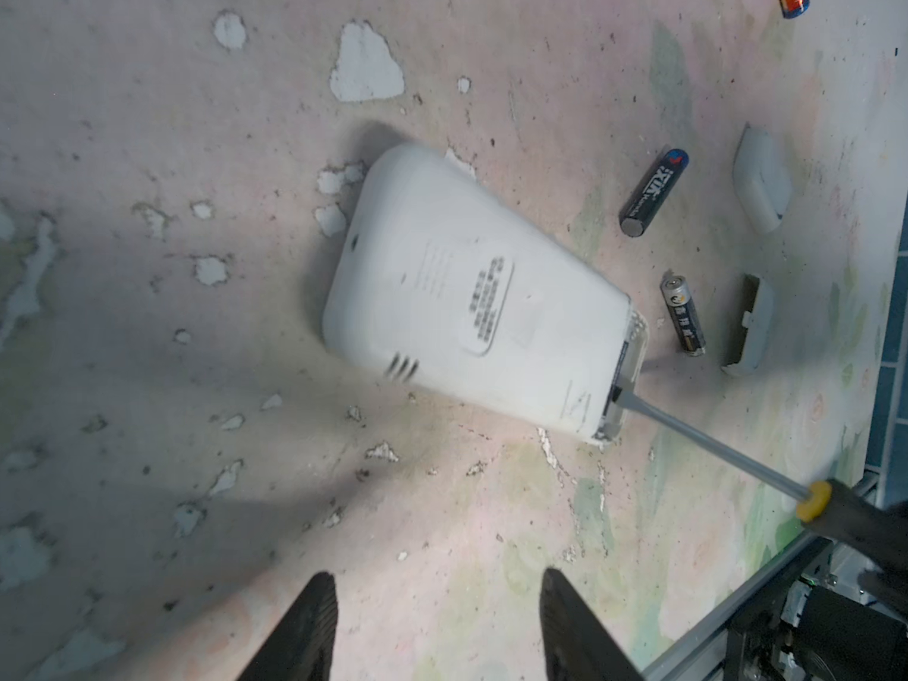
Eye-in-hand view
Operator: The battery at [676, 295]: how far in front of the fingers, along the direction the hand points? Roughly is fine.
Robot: About 11 cm
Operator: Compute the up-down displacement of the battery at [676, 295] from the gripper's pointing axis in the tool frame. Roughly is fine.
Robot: 3 cm up
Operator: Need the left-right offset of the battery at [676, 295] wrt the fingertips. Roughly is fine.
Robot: 12 cm right
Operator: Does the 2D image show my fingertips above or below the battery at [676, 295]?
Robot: Below
